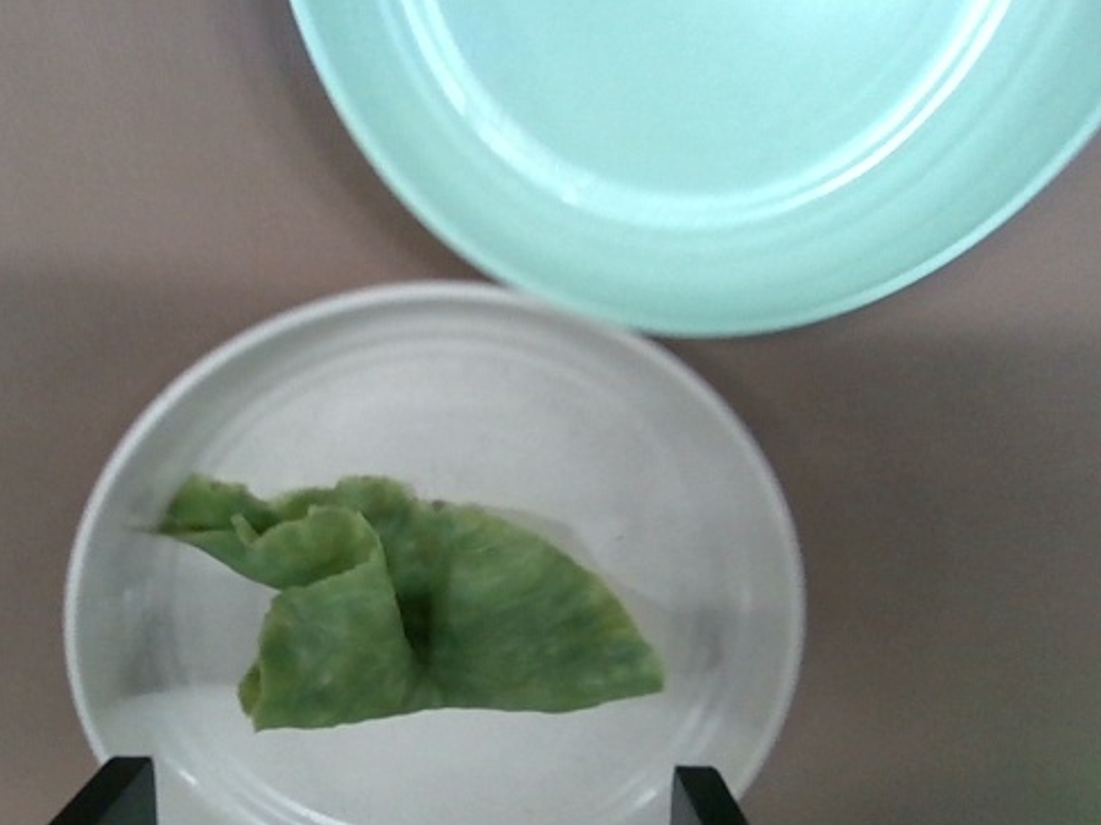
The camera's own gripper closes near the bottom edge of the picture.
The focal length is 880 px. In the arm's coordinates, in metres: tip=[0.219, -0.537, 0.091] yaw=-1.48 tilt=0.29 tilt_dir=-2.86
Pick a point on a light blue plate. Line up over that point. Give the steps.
Light blue plate: pixel (681, 127)
Spot straight below the gripper: (414, 610)
Error right in the picture ≈ 0.068 m
Error up in the picture ≈ 0.117 m
Picture right, in the arm's axes = (cos(yaw), sin(yaw)) = (cos(-1.48), sin(-1.48)) = (0.091, -0.996)
Picture up, in the arm's axes = (-sin(yaw), cos(yaw)) = (0.996, 0.091)
Move = error right × picture right + error up × picture up = 0.068 × (0.091, -0.996) + 0.117 × (0.996, 0.091) = (0.123, -0.057) m
Target = tip + move = (0.219, -0.537) + (0.123, -0.057) = (0.342, -0.594) m
Length of the move = √(0.123² + (-0.057)²) = 0.136 m
Lined up already (within 0.02 m)? 0.136 ≥ 0.02, so no
